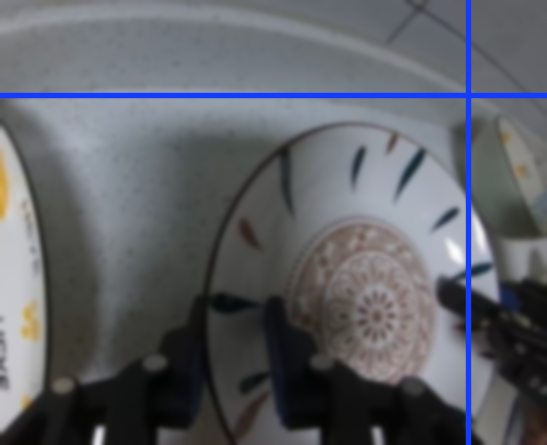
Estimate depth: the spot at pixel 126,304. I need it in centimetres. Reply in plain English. From the viewpoint of this photo, the spot at pixel 126,304 is 12 cm away.
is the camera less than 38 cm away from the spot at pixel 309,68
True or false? True
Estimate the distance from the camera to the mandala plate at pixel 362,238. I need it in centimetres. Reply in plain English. The mandala plate at pixel 362,238 sits 18 cm from the camera.
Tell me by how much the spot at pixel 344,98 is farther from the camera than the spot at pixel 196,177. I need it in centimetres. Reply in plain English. Relative to the camera, the spot at pixel 344,98 is deeper than the spot at pixel 196,177 by 5 cm.
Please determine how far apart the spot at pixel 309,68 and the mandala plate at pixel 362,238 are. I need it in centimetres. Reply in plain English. The direct distance between the spot at pixel 309,68 and the mandala plate at pixel 362,238 works out to 10 cm.
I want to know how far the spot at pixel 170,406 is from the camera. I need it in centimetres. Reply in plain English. The distance between the camera and the spot at pixel 170,406 comes out to 6 cm.
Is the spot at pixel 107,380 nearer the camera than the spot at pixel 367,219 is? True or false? True
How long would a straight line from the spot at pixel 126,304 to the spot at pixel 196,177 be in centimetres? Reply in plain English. The spot at pixel 126,304 and the spot at pixel 196,177 are 7 cm apart.
